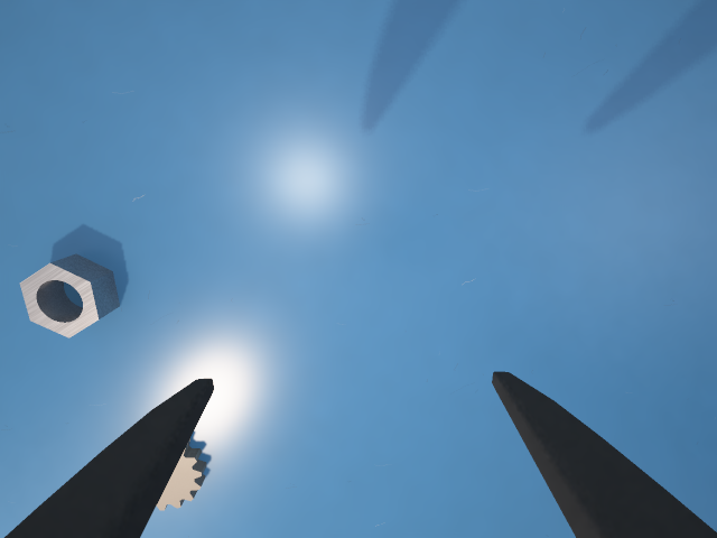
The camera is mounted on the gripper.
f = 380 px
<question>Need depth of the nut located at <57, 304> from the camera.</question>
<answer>About 0.186 m.</answer>
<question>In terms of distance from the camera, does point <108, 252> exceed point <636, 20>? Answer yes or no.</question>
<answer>Yes.</answer>
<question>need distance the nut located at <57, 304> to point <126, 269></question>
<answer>About 0.036 m.</answer>
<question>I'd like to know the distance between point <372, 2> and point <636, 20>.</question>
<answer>About 0.111 m.</answer>
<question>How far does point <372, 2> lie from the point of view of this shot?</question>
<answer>About 0.157 m.</answer>
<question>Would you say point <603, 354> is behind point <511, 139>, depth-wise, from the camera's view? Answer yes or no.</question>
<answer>Yes.</answer>
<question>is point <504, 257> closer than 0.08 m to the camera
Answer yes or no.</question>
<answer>No.</answer>
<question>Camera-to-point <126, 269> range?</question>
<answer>About 0.189 m.</answer>
